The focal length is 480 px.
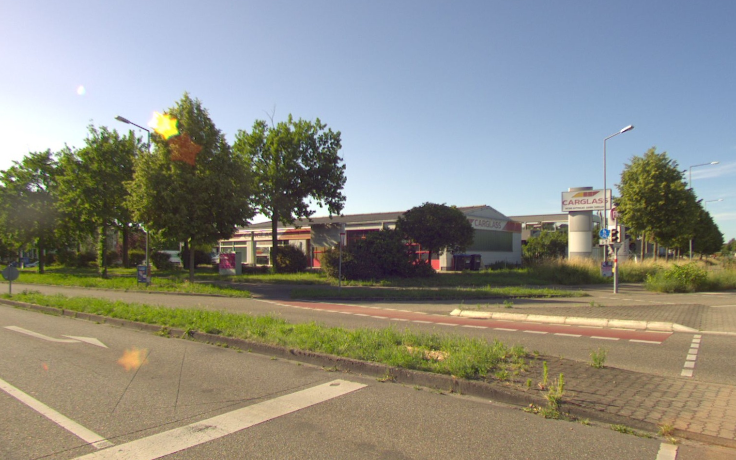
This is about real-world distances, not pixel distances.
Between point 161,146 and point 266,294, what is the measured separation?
8604 millimetres

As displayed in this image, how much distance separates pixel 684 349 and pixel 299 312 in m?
10.3

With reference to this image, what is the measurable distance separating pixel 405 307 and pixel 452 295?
429 centimetres

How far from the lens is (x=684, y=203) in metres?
29.8

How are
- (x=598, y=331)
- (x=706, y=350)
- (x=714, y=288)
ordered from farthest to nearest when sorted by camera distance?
(x=714, y=288)
(x=598, y=331)
(x=706, y=350)

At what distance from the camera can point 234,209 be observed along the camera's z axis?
2528 cm

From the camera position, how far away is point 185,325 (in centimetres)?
1007

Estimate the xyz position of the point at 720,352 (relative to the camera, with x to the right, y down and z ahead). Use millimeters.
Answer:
(5807, 1955, 7853)

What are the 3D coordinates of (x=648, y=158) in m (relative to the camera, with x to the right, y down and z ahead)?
(18.08, -4.49, 31.29)

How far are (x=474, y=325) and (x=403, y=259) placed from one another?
53.8ft

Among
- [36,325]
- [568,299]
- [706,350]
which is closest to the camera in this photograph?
[706,350]

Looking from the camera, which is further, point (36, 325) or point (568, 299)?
point (568, 299)

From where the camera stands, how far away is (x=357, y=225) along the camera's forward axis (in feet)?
142

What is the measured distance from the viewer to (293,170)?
3096 cm

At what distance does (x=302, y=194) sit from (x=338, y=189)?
2.47 metres

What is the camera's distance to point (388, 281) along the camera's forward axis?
27141 millimetres

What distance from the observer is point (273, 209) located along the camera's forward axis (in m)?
36.6

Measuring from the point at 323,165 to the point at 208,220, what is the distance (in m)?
9.77

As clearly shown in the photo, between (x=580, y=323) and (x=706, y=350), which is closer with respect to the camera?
(x=706, y=350)

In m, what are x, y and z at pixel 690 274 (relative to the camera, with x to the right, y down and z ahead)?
(15.31, 2.07, 22.78)

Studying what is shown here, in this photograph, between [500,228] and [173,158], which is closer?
[173,158]

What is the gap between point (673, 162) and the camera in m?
31.3

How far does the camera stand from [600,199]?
111 feet
